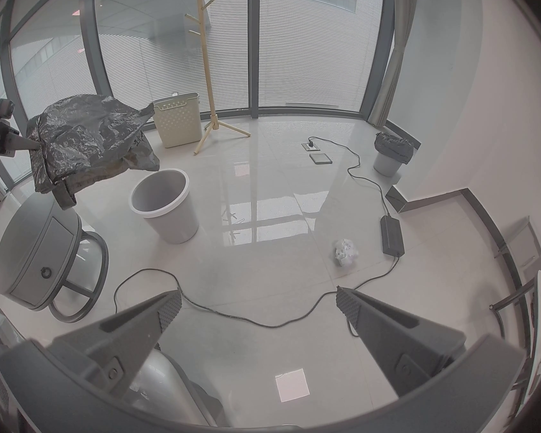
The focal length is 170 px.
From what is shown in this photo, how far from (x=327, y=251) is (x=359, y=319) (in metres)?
0.633

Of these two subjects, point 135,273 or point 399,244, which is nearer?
point 135,273

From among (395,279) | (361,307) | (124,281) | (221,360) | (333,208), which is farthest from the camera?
(333,208)

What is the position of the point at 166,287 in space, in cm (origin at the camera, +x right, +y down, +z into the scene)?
(-38.5, 26.8, 52.0)

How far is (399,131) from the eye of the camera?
1601mm

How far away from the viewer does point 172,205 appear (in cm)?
45.5

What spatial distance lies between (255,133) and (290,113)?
2.126 ft

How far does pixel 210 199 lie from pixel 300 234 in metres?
0.474

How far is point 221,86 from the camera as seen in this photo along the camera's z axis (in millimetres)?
1299

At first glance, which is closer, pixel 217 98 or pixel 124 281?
pixel 124 281

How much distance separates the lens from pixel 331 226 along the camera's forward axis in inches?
29.49

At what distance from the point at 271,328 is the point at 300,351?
0.400ft

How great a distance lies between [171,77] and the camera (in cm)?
107.9

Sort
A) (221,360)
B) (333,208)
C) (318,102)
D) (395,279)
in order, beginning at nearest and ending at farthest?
(221,360), (395,279), (333,208), (318,102)

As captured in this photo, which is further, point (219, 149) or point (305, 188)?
point (219, 149)

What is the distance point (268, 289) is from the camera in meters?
0.562

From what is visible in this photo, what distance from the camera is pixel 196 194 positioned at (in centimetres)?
81.3

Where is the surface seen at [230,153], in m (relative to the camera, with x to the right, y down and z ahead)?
(-0.275, -0.439, 1.076)

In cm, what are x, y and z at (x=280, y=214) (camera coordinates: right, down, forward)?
(4.7, -1.0, 77.4)

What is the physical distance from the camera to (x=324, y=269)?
62.3 cm

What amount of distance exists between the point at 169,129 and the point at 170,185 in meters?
0.728

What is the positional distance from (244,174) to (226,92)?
1110 millimetres

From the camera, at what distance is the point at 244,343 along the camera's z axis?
44.4 centimetres
